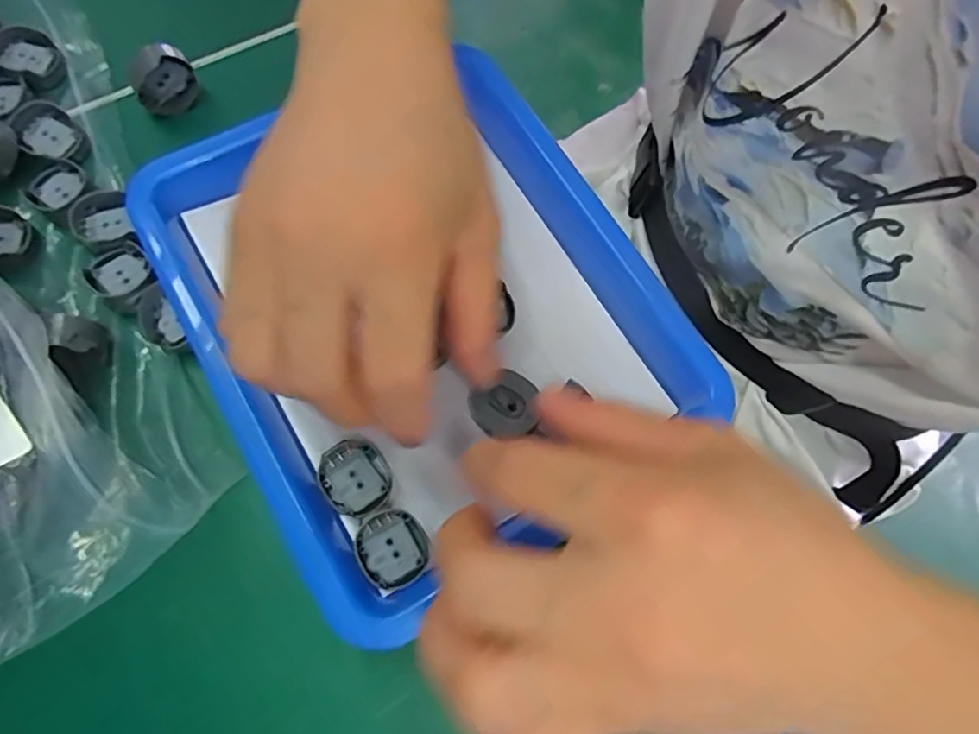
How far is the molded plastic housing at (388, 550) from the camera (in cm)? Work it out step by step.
Edges: (373, 515), (412, 581)
True span ~ 2.8 cm
Span in pixels = sqrt((412 - 373)**2 + (581 - 515)**2) = 77 px
Focal length ~ 610 px
Distance = focal length * true span / span in pixels = 610 * 2.8 / 77 = 22.2 cm
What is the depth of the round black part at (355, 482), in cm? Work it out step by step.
Edges: (335, 444), (375, 509)
True span ~ 2.9 cm
Span in pixels = sqrt((375 - 335)**2 + (509 - 444)**2) = 76 px
Distance = focal length * true span / span in pixels = 610 * 2.9 / 76 = 23.3 cm
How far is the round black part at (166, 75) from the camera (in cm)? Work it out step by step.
Edges: (165, 42), (165, 117)
True span ~ 3.5 cm
Span in pixels = 117 - 42 = 75 px
Distance = focal length * true span / span in pixels = 610 * 3.5 / 75 = 28.5 cm
